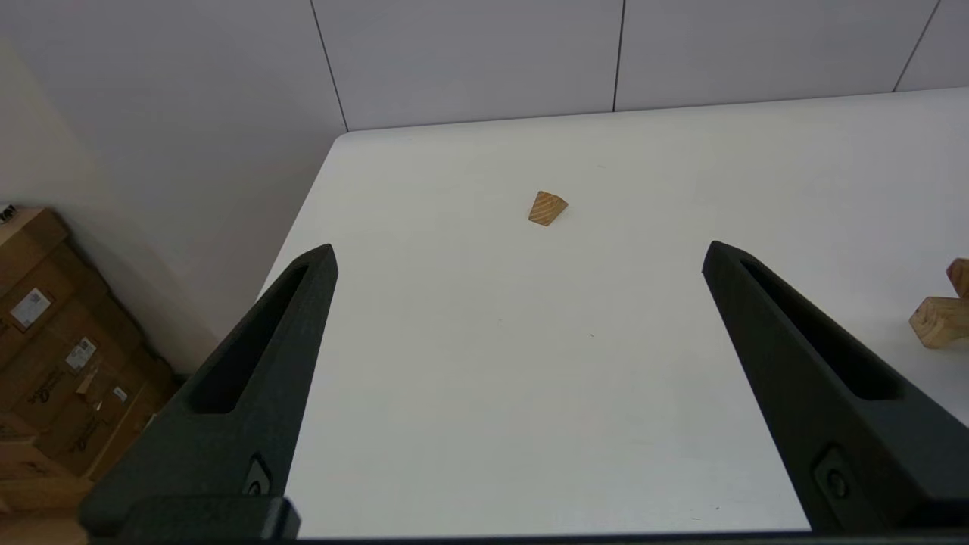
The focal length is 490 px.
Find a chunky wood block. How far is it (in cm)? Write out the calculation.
Position in the image: (940, 319)
Edges: (939, 297), (939, 347)
Apparent size = 347 - 297 = 50 px
Actual size: about 3.8 cm
Depth = focal length * actual size / apparent size = 490 * 3.8 / 50 = 37.2 cm
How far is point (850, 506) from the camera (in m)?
0.073
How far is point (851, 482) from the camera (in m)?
0.072
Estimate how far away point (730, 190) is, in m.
0.553
